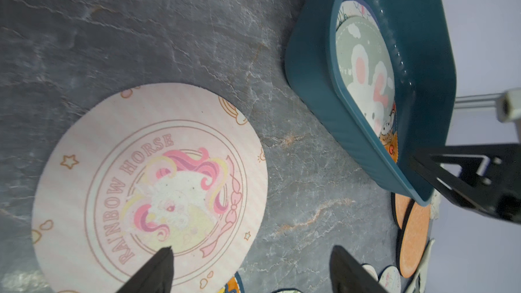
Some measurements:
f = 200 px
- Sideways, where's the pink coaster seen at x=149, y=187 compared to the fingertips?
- left: 0.075 m
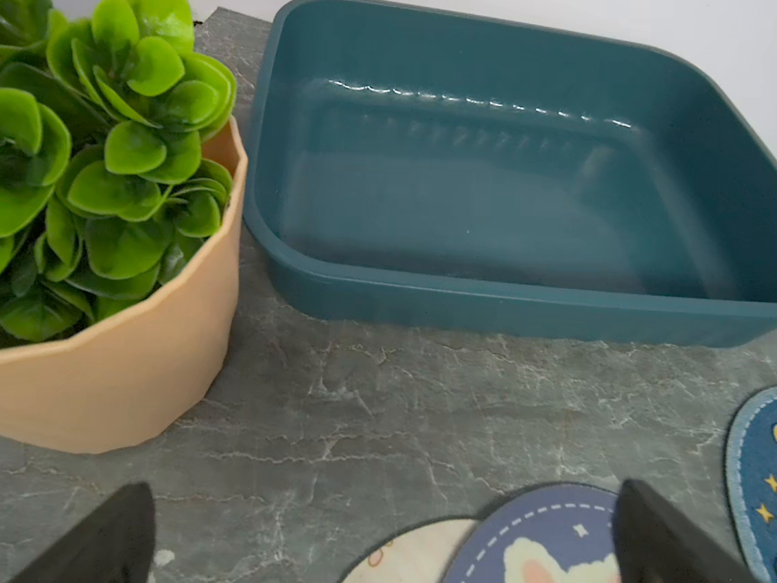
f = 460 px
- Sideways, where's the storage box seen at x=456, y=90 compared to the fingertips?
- right: 0.074 m
